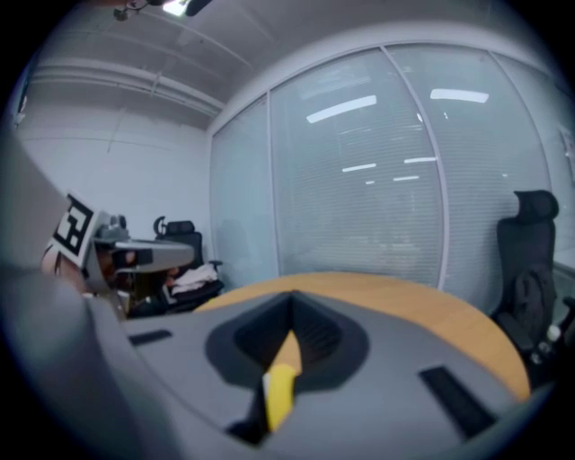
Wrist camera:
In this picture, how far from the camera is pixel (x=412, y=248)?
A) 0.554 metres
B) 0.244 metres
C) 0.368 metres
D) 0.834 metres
A)
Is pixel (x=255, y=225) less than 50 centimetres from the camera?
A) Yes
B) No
B)
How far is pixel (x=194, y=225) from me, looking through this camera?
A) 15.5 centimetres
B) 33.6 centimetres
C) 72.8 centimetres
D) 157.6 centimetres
D)
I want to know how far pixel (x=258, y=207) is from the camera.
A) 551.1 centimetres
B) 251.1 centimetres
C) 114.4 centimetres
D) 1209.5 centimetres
C)
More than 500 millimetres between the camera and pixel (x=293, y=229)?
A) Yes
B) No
A)
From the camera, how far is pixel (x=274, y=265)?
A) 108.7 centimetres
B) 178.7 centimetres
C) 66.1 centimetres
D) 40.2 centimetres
A)
